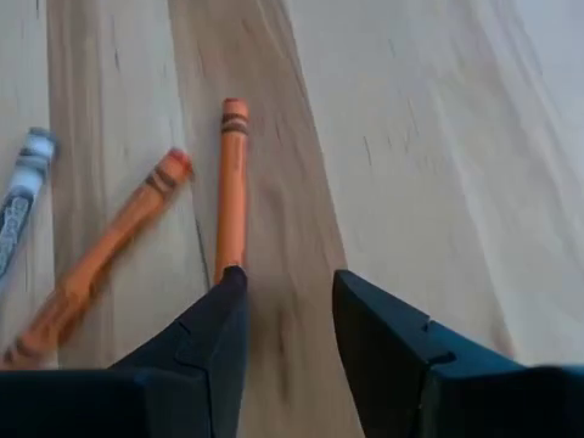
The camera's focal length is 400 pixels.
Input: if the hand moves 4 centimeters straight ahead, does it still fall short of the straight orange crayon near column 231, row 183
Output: no
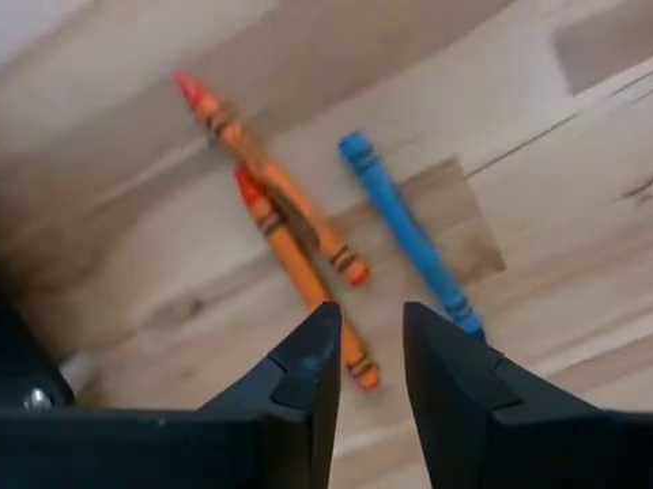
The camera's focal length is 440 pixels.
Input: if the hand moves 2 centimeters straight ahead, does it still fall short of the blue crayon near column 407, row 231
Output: yes
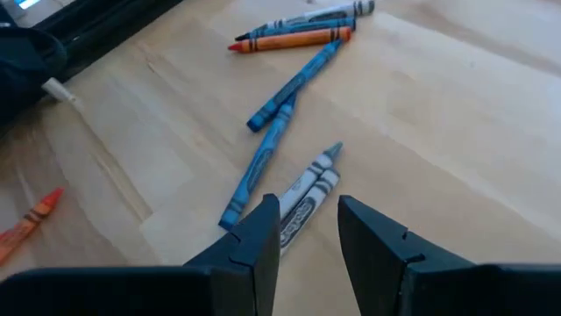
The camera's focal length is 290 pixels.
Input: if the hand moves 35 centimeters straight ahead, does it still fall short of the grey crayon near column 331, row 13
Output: no
